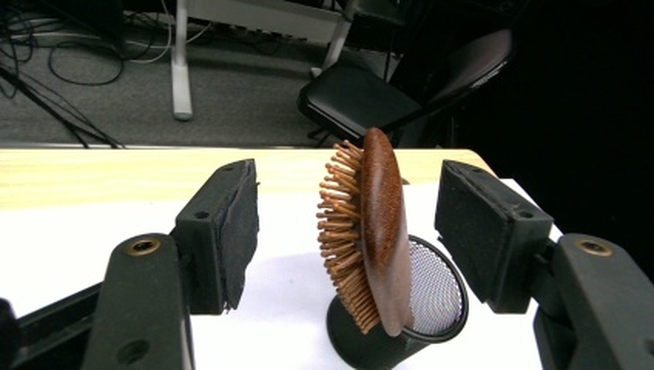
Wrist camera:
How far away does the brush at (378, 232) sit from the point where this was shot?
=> Approximately 5.3 in.
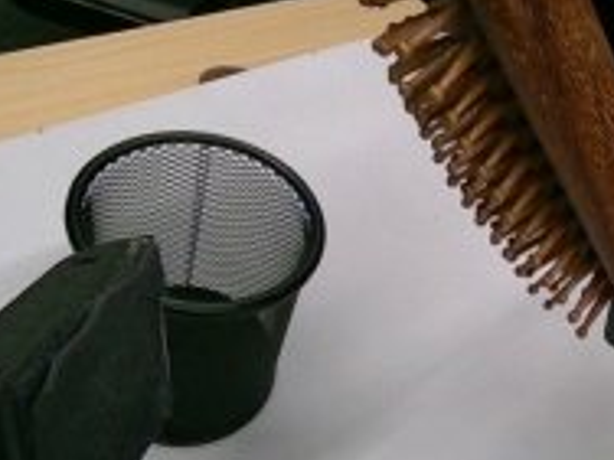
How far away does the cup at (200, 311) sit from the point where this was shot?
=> Approximately 9.1 in.
